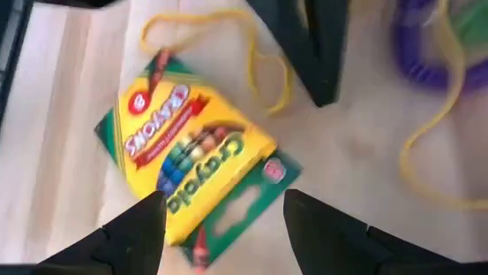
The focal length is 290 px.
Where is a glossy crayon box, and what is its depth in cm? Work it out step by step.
Position in the image: (186, 146)
Edges: (131, 187), (221, 96)
Apparent size = √((221 − 131)² + (187 − 96)²) = 128 px
Actual size ≈ 6.8 cm
Distance = focal length × actual size ÷ apparent size = 290 × 6.8 ÷ 128 = 15.4 cm
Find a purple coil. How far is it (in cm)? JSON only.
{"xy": [426, 74], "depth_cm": 11.3}
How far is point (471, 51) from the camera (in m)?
0.11
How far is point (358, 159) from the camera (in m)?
0.12
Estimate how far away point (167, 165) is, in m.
0.15
